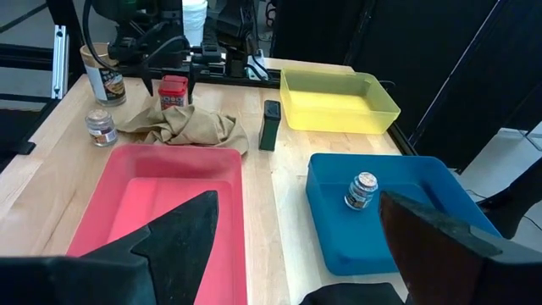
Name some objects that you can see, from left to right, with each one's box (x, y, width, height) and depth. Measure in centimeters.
1. pink plastic tray: [67, 145, 180, 160], 43.3 cm
2. brown paper cup: [80, 43, 46, 63], 54.0 cm
3. small glass jar: [86, 109, 32, 38], 45.6 cm
4. beige cloth: [117, 105, 131, 50], 44.1 cm
5. dark green box: [259, 100, 22, 51], 49.6 cm
6. yellow plastic bin: [280, 69, 121, 65], 71.7 cm
7. blue plastic bin: [306, 153, 195, 122], 42.0 cm
8. small glass jar: [345, 172, 33, 38], 43.7 cm

